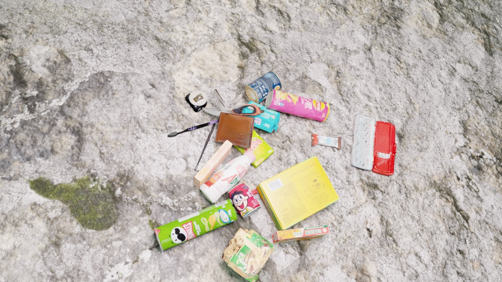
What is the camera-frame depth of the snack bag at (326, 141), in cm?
123.6
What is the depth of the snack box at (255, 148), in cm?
119.5
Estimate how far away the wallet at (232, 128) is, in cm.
114.3
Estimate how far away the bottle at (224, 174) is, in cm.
111.4
